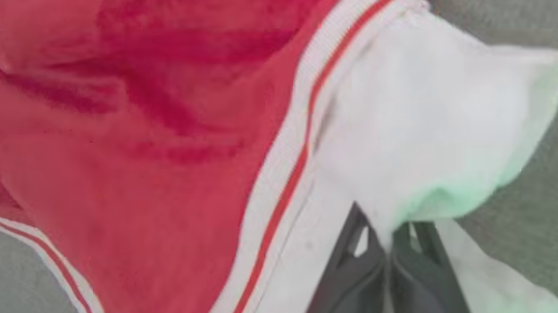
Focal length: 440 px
The distance from the camera to the spot at (17, 119) is 212 millimeters.
Looking at the spot at (39, 267) and the spot at (76, 273), the one further back is the spot at (39, 267).
In this image, the depth of the spot at (46, 281) is roughly 257 millimeters.
Measured from the camera, the spot at (59, 61) sits behind the spot at (517, 12) by 39 millimeters.
